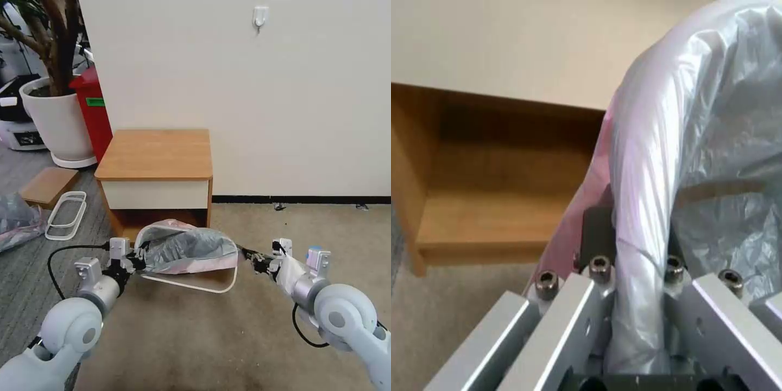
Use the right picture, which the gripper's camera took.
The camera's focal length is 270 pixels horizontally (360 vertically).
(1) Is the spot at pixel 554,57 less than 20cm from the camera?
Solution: no
